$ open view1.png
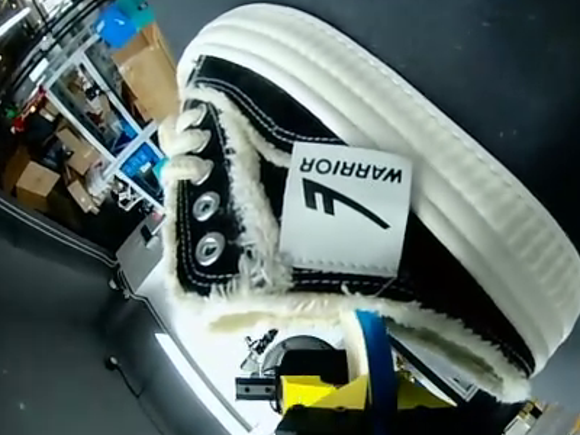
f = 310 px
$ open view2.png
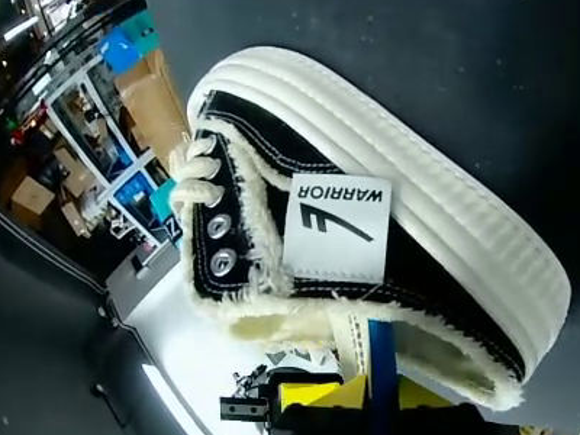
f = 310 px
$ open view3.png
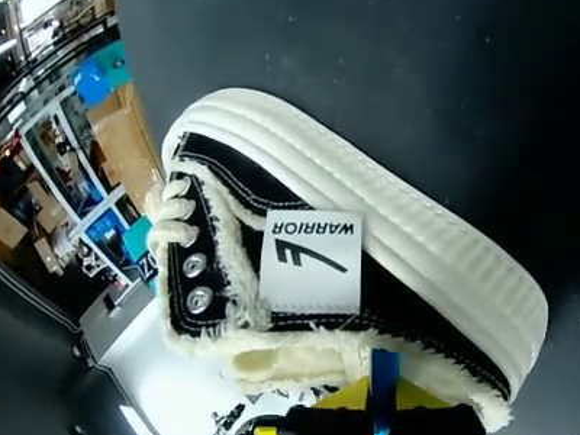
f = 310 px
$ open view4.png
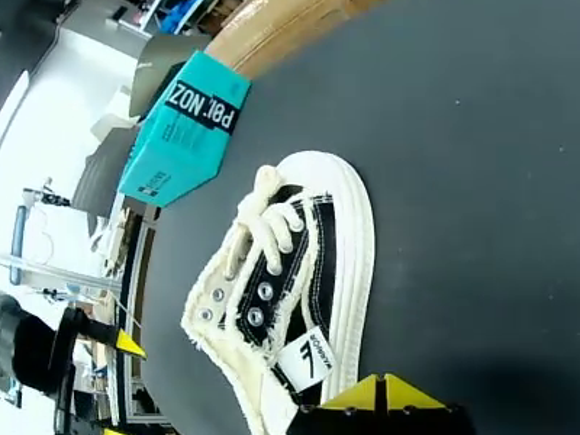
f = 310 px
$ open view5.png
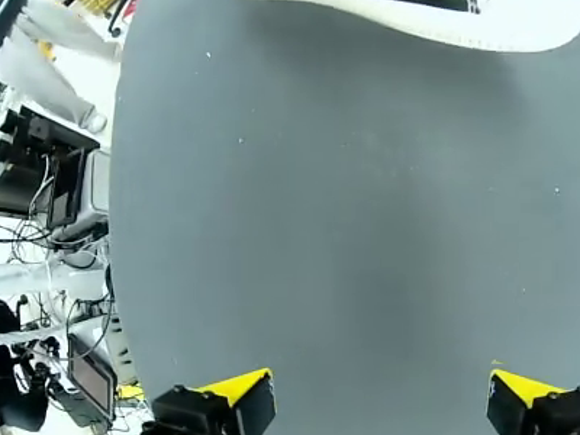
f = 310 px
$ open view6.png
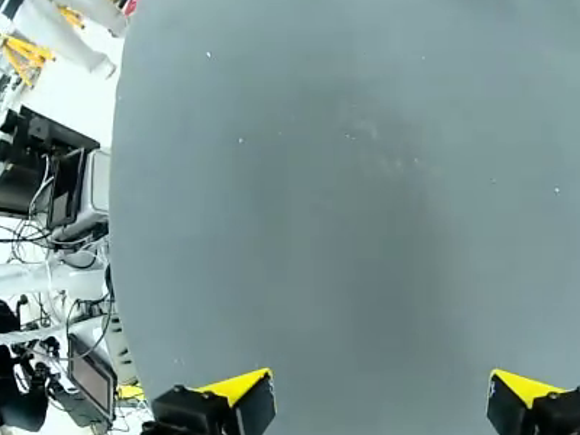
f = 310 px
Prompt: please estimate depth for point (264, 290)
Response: 23.4 cm

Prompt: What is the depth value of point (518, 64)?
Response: 21.6 cm

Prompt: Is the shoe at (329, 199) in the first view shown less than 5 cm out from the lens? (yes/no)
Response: No

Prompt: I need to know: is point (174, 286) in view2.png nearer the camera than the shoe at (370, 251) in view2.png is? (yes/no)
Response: No

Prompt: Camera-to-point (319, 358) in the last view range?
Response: 21.8 cm

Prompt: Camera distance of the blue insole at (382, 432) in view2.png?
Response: 7.5 cm

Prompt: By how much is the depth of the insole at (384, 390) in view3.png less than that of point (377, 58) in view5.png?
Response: 16.1 cm

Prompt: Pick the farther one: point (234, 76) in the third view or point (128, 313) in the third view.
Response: Point (128, 313) in the third view

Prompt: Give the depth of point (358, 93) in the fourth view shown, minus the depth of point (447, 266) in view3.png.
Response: 22.5 cm

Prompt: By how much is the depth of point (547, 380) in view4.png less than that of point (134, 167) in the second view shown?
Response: 216.1 cm

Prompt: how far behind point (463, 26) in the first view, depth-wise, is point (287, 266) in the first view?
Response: 3.0 cm

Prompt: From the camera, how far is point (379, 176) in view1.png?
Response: 8.4 cm

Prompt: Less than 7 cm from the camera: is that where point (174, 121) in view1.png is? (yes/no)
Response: No

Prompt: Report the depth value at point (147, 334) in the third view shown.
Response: 264.8 cm

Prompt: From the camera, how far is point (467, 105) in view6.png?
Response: 22.1 cm

